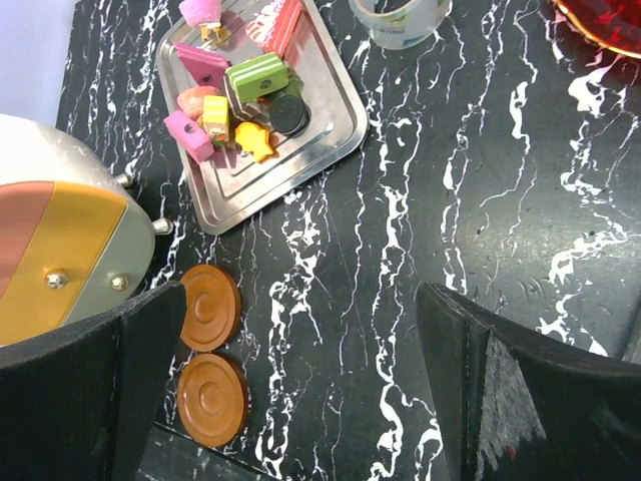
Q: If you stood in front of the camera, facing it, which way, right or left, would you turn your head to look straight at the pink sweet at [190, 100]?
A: right
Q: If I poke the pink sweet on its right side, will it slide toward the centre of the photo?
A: no
